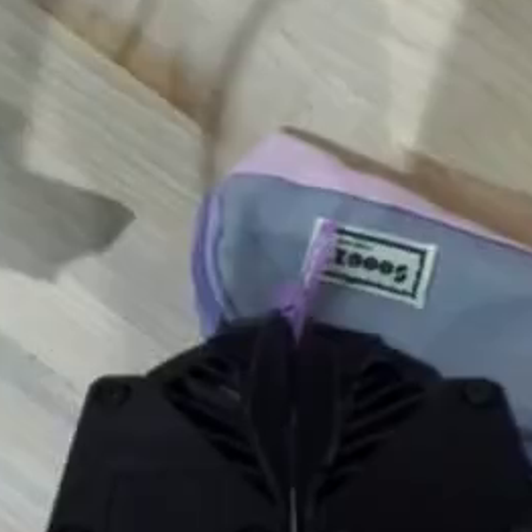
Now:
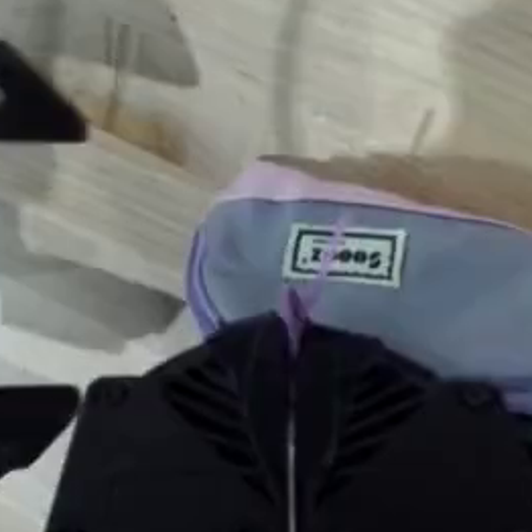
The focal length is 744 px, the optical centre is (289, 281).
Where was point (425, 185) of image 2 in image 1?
[450, 191]
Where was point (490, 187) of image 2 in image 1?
[515, 206]
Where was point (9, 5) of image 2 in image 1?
out of view
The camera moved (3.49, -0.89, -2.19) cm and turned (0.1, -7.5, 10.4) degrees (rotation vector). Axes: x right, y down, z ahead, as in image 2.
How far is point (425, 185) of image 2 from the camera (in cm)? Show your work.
Match in image 1: (450, 191)
Lens distortion: small
Corrected for the turn = (450, 191) rotated by (-0.1, 7.5, -10.4) degrees = (535, 151)
Disparity in x = 535 - 425 = 110 px
Pixels from centre = 535 - 289 = 246 px
Depth = (focal length × move right - pixels from centre × move ahead) / disparity = (744 × 3.49 - 246 × (-2.19)) / 110 = (2596.56 - (-538.74)) / 110 = 3135.3 / 110 = 28.5 cm
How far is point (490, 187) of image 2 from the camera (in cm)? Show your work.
Match in image 1: (515, 206)
Lens distortion: small
Corrected for the turn = (515, 206) rotated by (-0.1, 7.5, -10.4) degrees = (607, 153)
Disparity in x = 607 - 490 = 117 px
Pixels from centre = 607 - 289 = 318 px
Depth = (focal length × move right - pixels from centre × move ahead) / disparity = (744 × 3.49 - 318 × (-2.19)) / 117 = (2596.56 - (-696.42)) / 117 = 3292.98 / 117 = 28.1 cm
